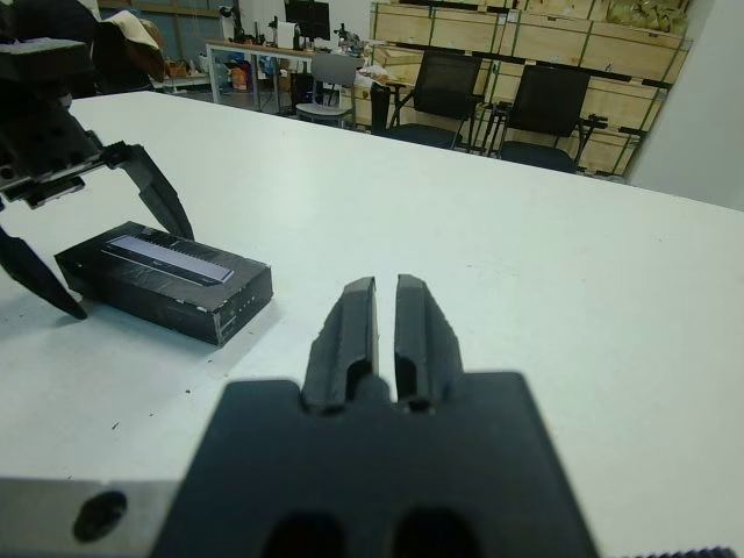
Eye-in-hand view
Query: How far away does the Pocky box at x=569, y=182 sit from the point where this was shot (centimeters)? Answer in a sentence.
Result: The camera can't see the Pocky box from here.
